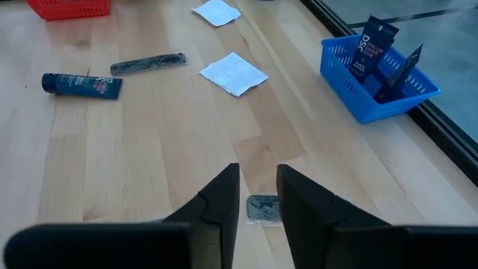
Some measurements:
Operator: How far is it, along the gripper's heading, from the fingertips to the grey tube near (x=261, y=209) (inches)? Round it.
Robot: That'd be 5 inches.
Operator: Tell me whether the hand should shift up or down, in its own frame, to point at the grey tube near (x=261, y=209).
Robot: It's down.
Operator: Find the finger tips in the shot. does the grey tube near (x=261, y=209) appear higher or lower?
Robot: The grey tube near (x=261, y=209) is lower in the shot.
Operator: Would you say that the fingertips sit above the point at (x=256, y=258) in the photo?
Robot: Yes.
